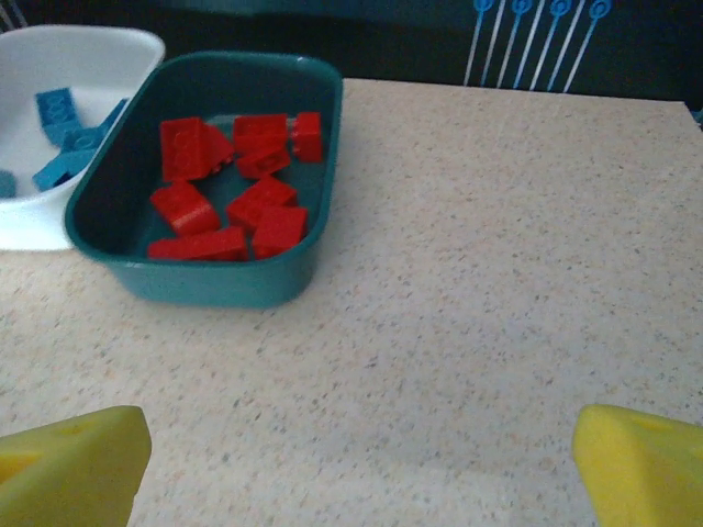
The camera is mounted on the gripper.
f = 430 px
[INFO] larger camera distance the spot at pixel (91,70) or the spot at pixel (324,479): the spot at pixel (91,70)
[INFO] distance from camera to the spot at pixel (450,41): 44.8 centimetres
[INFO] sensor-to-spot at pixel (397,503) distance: 22.9 centimetres
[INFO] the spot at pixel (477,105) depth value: 45.6 centimetres
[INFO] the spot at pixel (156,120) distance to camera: 36.4 centimetres
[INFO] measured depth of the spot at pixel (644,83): 46.0 centimetres
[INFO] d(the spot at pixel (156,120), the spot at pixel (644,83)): 49.7 centimetres
